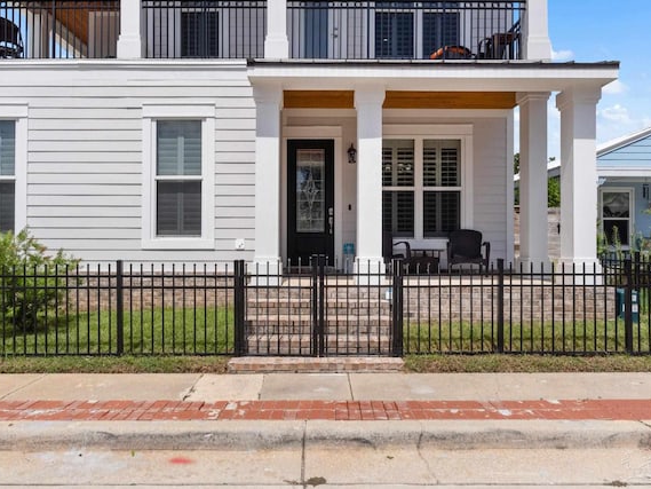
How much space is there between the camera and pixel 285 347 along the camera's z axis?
696 centimetres

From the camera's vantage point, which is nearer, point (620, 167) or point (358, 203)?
point (358, 203)

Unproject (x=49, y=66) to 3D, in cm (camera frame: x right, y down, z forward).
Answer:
(-480, -309, 989)

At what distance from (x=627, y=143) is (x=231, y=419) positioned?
48.6 ft

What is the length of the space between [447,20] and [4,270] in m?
9.66

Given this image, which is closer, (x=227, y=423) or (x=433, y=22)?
(x=227, y=423)

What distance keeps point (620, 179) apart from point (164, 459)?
15.3 metres

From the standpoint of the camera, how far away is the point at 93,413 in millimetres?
4885

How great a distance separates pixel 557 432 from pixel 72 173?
8.71m

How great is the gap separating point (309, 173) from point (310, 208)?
0.72 metres

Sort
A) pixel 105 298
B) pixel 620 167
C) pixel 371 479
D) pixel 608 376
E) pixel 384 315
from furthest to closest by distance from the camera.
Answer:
pixel 620 167 → pixel 105 298 → pixel 384 315 → pixel 608 376 → pixel 371 479

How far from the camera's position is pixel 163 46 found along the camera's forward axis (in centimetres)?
1184

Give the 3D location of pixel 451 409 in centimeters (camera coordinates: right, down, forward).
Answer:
(111, 145, 503)

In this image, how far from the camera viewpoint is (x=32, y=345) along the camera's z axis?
725 cm

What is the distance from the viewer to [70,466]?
164 inches

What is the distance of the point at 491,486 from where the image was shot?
3.88 metres

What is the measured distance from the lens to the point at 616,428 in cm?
456

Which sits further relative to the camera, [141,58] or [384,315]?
[141,58]

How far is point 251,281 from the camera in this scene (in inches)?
348

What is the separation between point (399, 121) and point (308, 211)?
8.38 feet

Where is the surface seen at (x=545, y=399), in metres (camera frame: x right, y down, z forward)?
(2.06, 1.45, 5.37)

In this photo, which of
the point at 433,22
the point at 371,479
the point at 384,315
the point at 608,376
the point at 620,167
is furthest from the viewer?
the point at 620,167

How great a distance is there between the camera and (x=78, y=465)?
13.8 ft
